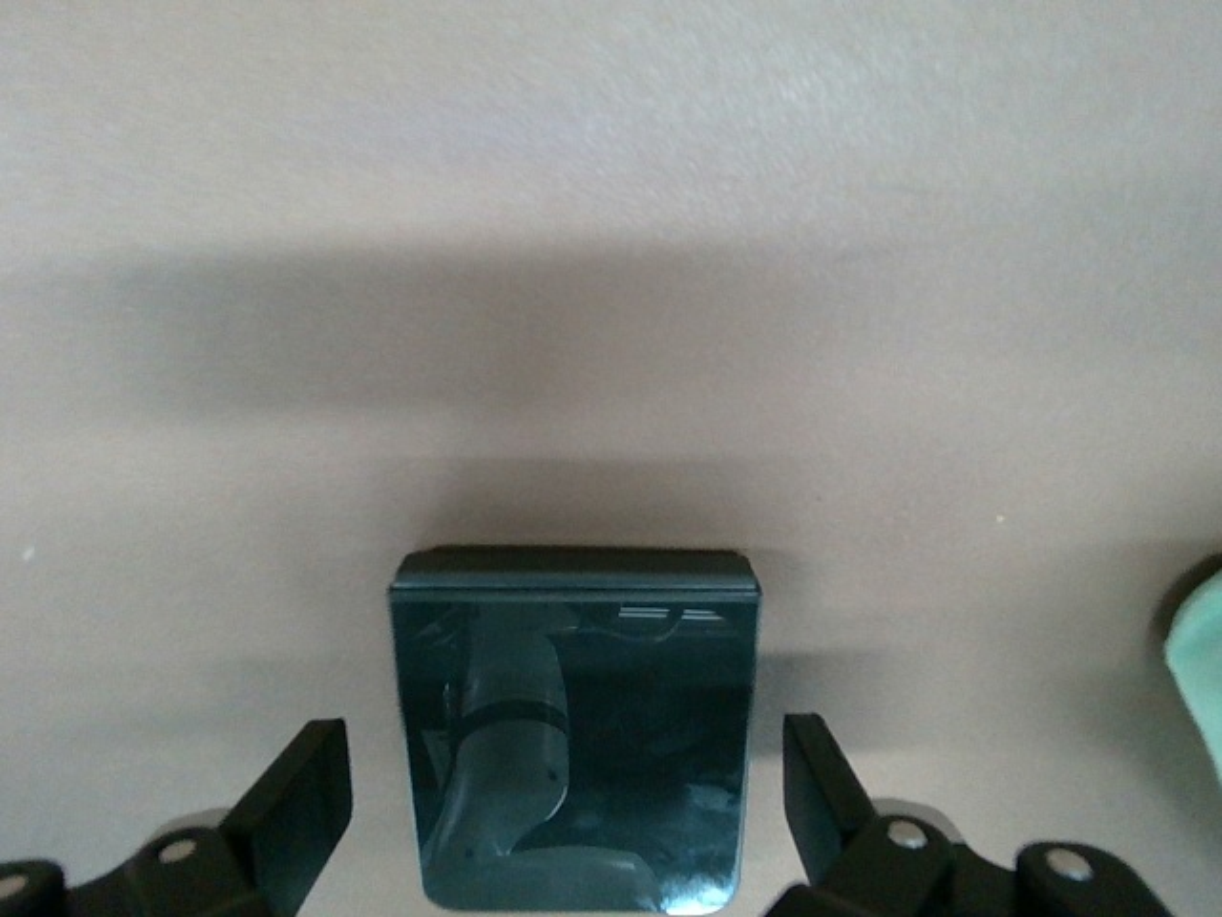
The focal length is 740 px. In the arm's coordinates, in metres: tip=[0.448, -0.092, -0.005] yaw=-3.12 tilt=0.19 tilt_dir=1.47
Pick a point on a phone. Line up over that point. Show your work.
Phone: pixel (569, 726)
Spot straight below the gripper: (566, 730)
Offset right in the image ~ 0.002 m
Offset up in the image ~ 0.012 m
Image right, in the arm's axes = (cos(yaw), sin(yaw)) = (cos(-3.12), sin(-3.12)) = (-1.000, -0.022)
Image up, in the arm's axes = (-sin(yaw), cos(yaw)) = (0.022, -1.000)
Move = offset right * image right + offset up * image up = 0.002 * (-1.000, -0.022) + 0.012 * (0.022, -1.000) = (-0.002, -0.012) m
New position = tip + move = (0.448, -0.092) + (-0.002, -0.012) = (0.446, -0.104) m
Length of the move = sqrt((-0.002)**2 + (-0.012)**2) = 0.012 m
Lined up to begin with (within 0.02 m)? 0.012 < 0.02, so yes
